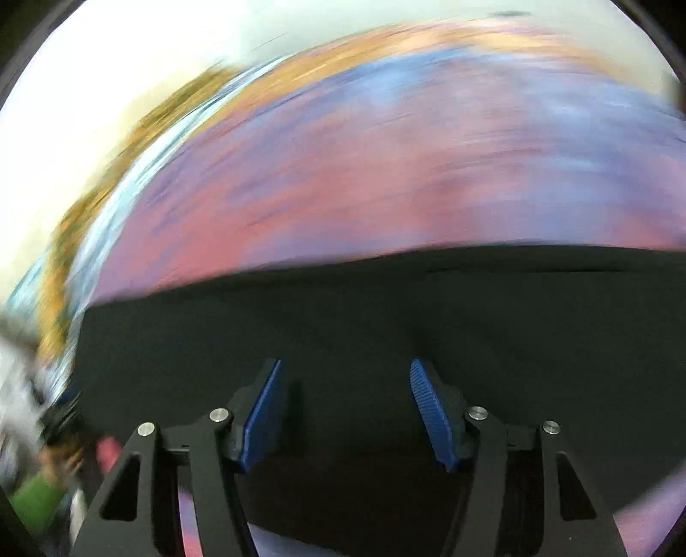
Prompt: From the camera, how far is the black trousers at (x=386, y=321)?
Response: About 12.9 cm.

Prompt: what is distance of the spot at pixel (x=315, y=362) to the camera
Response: About 13.3 cm.

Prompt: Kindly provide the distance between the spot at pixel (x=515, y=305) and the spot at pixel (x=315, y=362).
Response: About 10.2 cm.

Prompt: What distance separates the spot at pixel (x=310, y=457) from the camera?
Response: About 10.7 cm.

